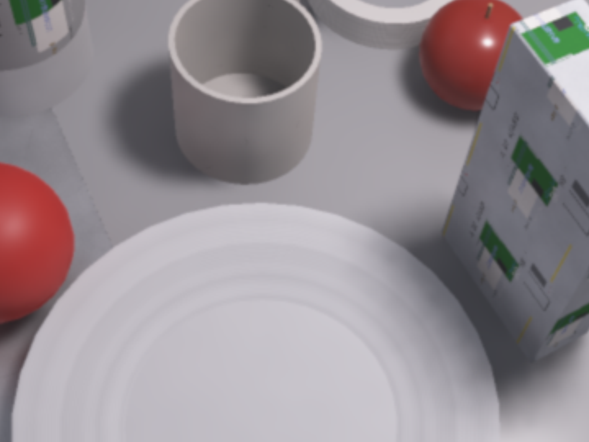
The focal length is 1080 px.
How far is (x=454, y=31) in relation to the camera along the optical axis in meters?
0.60

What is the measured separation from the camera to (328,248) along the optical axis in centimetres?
57.3

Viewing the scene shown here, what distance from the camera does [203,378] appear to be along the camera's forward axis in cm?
54.3

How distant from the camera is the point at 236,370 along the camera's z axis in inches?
21.51

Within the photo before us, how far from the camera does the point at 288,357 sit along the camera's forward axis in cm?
55.1

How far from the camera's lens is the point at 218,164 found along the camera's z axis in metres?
0.59

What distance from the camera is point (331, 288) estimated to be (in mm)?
568

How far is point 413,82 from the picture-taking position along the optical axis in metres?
0.65
